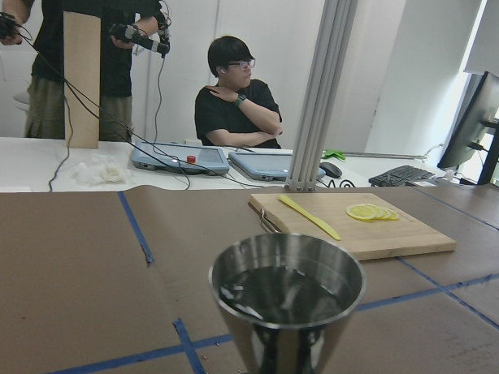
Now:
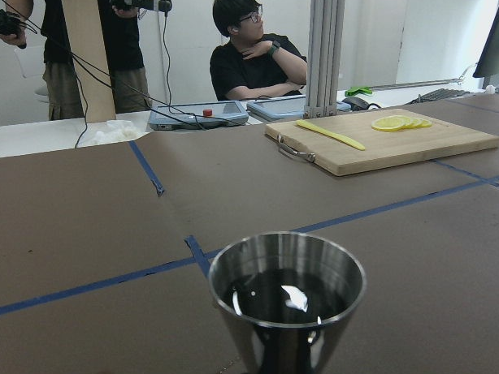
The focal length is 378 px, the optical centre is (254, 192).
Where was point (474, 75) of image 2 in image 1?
[438, 165]
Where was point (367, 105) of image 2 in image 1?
[340, 173]
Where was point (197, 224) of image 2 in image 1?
[184, 305]
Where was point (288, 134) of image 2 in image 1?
[270, 209]
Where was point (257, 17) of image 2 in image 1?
[246, 67]
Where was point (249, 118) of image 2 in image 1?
[230, 168]
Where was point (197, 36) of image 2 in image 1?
[187, 69]
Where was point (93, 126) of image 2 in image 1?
[74, 154]
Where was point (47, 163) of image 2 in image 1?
[36, 207]
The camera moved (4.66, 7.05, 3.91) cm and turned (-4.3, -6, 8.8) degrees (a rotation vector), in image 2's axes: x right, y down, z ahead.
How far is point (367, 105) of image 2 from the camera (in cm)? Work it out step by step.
In image 1: (340, 173)
Lens distortion: small
With the camera's turn undone = (340, 173) rotated by (4.3, 6, -8.8) degrees = (377, 127)
Disparity in y = 127 − 105 = 22 px
Pixels from centre = 127 − 192 = -65 px
Depth = (focal length × move down − pixels from centre × move ahead) ÷ disparity = (378 × 7.05 − (-65) × 3.91) ÷ 22 = (2664.9 − (-254.15)) ÷ 22 = 2919.05 ÷ 22 = 132.7 cm
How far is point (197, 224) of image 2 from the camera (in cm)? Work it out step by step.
In image 1: (184, 305)
Lens distortion: small
With the camera's turn undone = (184, 305) rotated by (4.3, 6, -8.8) degrees = (240, 280)
Disparity in y = 280 − 224 = 56 px
Pixels from centre = 280 − 192 = 88 px
Depth = (focal length × move down − pixels from centre × move ahead) ÷ disparity = (378 × 7.05 − 88 × 3.91) ÷ 56 = (2664.9 − 344.08) ÷ 56 = 2320.82 ÷ 56 = 41.4 cm
